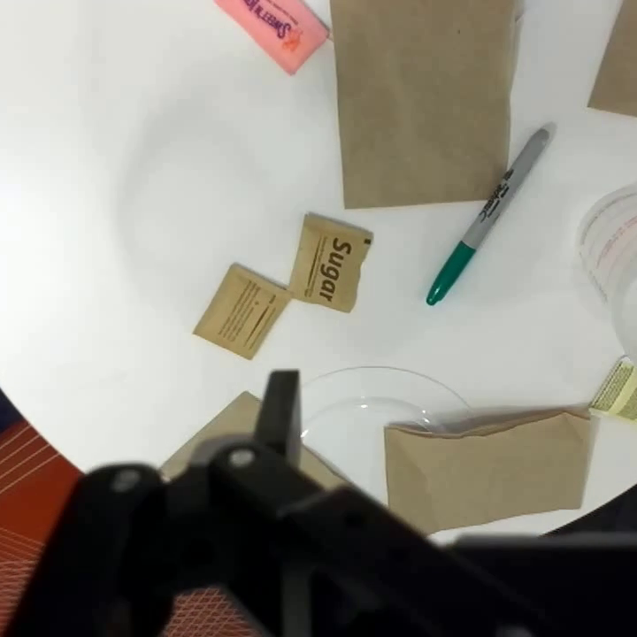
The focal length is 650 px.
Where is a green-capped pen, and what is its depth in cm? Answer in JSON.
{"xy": [490, 215], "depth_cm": 42.2}
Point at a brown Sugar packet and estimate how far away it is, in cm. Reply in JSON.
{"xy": [333, 250], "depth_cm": 43.8}
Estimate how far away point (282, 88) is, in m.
0.397
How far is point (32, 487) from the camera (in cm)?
87.3
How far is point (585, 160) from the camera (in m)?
0.417
